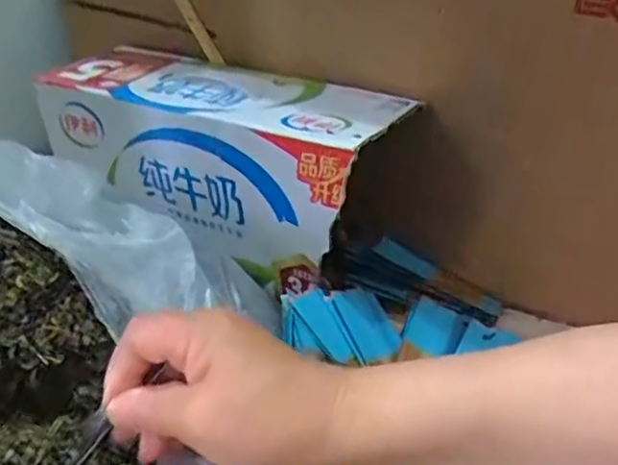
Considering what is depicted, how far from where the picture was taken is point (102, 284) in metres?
0.37

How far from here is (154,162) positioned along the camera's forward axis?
558 mm

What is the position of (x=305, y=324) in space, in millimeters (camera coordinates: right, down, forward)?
(-2, 68, 465)

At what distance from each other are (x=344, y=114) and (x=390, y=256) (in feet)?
0.54

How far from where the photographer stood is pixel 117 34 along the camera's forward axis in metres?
0.67

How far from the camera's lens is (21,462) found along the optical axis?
0.948ft

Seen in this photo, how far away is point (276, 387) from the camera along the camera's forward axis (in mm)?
259

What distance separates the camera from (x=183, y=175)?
545 millimetres

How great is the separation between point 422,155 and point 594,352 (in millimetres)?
373

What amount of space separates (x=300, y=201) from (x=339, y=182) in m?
0.05

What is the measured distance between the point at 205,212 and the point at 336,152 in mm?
170

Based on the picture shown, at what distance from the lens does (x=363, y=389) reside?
10.61 inches

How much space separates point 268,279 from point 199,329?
27.4 cm

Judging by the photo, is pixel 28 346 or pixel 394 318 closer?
pixel 28 346

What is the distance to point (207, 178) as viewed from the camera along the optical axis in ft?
1.73

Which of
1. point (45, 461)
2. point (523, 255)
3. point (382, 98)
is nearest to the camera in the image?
point (45, 461)

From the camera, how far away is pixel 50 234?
358 millimetres

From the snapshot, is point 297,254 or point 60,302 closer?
point 60,302

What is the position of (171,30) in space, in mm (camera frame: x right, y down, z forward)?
(-135, -198, 615)

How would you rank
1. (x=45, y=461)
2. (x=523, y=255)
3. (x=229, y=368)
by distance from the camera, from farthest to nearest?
(x=523, y=255), (x=45, y=461), (x=229, y=368)

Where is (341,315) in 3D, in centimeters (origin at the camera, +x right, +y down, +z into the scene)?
(2.5, 6.4, 48.0)

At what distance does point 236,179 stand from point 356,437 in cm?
28.8
